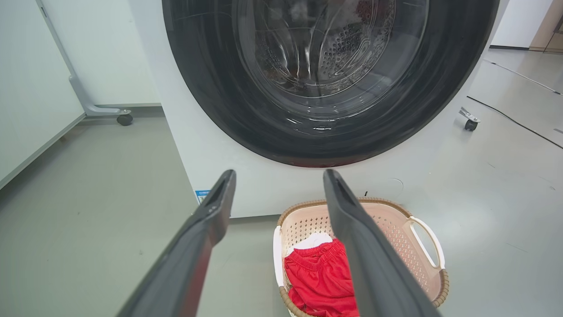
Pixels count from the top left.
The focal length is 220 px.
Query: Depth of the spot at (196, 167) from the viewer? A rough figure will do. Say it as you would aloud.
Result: four hundred eighty-eight millimetres
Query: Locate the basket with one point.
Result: (395, 231)
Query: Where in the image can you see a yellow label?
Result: can't see any yellow label
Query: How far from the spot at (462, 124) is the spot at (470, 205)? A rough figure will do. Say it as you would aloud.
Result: six hundred fifty-five millimetres
